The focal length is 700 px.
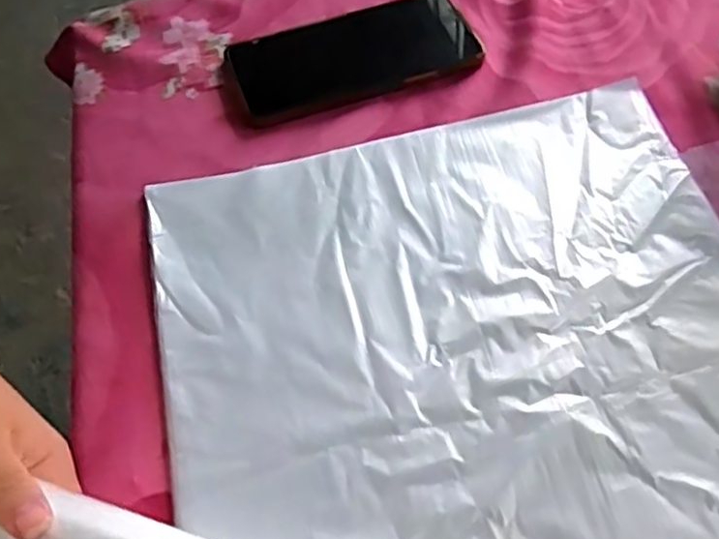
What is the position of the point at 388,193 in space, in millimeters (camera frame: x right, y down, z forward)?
(17, -45, 410)

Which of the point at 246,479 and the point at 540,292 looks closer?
the point at 246,479

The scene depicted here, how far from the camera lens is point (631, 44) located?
0.464 metres

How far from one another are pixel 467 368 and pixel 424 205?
0.098 m

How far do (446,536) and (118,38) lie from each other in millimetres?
386

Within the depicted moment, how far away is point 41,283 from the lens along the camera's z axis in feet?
3.571

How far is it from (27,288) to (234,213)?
2.695 ft

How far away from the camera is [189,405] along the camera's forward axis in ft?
1.154

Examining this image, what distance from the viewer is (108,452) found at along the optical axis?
34.5 centimetres

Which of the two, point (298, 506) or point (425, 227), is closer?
point (298, 506)

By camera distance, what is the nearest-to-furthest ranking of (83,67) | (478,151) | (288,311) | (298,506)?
(298,506), (288,311), (478,151), (83,67)

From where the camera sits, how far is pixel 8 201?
1146 millimetres

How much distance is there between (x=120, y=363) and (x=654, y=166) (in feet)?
1.038

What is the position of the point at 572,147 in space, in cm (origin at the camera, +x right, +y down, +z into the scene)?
(12.6, -7.3, 42.0)

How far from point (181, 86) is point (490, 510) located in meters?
0.319

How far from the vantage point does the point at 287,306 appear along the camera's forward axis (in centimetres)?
37.5

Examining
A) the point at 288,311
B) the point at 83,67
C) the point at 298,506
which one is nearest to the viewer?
the point at 298,506

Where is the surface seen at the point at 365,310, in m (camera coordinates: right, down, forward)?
(0.003, 0.021, 0.374)

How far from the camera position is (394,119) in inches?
17.18

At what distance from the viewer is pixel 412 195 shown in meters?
0.407

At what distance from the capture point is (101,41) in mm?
480

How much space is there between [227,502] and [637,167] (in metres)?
0.287

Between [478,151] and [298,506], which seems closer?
[298,506]
